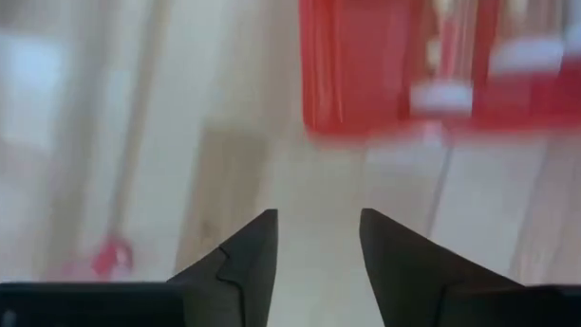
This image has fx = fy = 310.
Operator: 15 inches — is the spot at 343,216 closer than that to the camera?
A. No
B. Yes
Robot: B
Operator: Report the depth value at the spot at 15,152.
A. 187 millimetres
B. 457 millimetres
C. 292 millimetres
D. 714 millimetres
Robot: A
